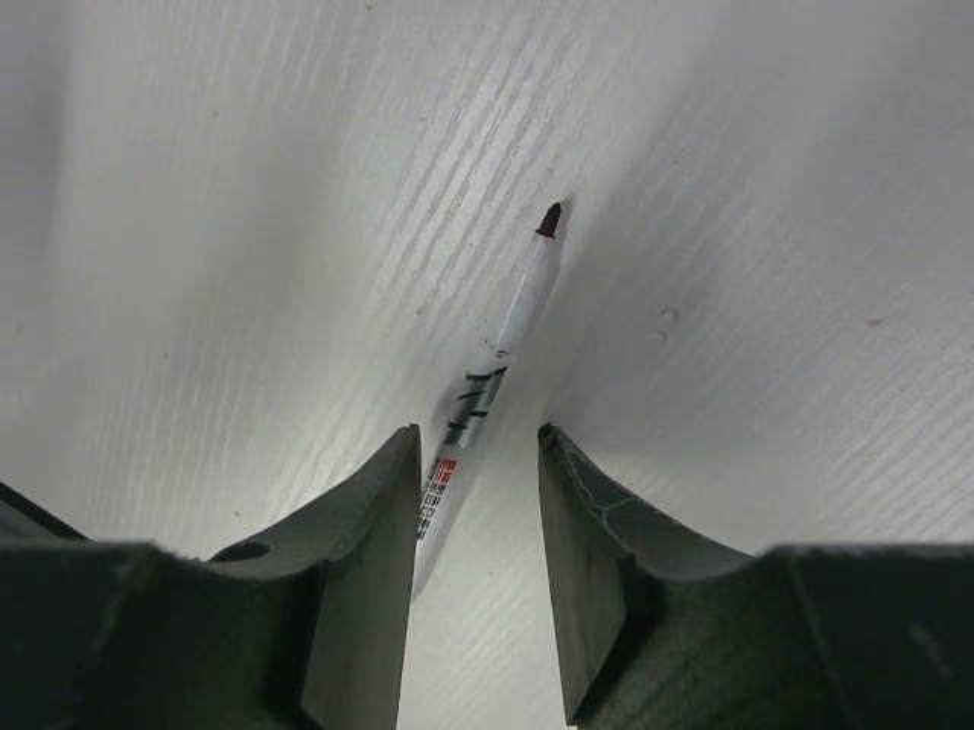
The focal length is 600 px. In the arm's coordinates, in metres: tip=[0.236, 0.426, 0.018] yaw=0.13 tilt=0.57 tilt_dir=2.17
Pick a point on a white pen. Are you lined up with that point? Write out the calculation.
White pen: pixel (533, 277)
Spot straight below the gripper: (486, 423)
Error right in the image ≈ 0.011 m
Error up in the image ≈ 0.040 m
Image right, in the arm's axes = (cos(yaw), sin(yaw)) = (cos(0.13), sin(0.13)) = (0.992, 0.130)
Image up, in the arm's axes = (-sin(yaw), cos(yaw)) = (-0.130, 0.992)
Move = error right × image right + error up × image up = 0.011 × (0.992, 0.130) + 0.040 × (-0.130, 0.992) = (0.006, 0.041) m
New position = tip + move = (0.236, 0.426) + (0.006, 0.041) = (0.242, 0.467) m
Length of the move = √(0.006² + 0.041²) = 0.041 m
Lined up (within 0.02 m)? 0.041 ≥ 0.02, so no
